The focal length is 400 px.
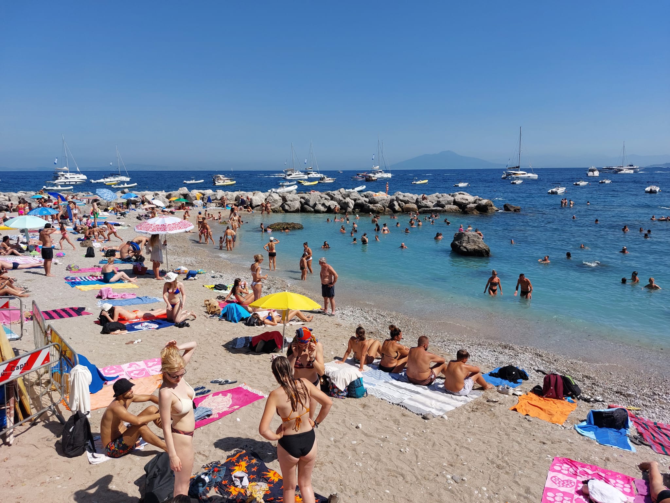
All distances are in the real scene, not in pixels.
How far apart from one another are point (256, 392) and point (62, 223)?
18.6 meters

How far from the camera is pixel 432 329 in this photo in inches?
459

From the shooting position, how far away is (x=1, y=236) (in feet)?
63.6

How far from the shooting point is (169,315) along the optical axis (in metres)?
9.90

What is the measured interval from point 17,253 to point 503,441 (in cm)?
1849

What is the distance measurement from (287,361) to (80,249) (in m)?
19.1

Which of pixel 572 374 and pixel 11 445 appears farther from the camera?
pixel 572 374

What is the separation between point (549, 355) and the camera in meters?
9.98

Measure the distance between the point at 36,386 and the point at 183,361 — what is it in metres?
3.55

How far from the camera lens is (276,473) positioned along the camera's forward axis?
14.7 ft

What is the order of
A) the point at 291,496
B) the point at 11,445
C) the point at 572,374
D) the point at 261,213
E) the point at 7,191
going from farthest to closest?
the point at 7,191, the point at 261,213, the point at 572,374, the point at 11,445, the point at 291,496

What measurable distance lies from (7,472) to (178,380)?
93.7 inches

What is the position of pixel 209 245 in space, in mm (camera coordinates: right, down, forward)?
(-7555, -345, 24312)

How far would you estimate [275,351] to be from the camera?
8.74 m

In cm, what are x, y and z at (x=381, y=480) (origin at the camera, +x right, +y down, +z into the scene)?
(55, 274, 484)

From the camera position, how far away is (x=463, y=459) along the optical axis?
536 centimetres

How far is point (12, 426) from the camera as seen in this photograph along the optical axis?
470 centimetres

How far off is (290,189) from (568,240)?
3945 cm

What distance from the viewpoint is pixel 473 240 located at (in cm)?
2222

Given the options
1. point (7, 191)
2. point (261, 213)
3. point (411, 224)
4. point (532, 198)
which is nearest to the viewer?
point (411, 224)

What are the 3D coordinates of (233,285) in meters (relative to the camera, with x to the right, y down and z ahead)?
(-3.66, 1.20, 14.51)

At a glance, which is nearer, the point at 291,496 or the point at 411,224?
the point at 291,496

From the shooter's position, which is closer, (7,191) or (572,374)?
(572,374)
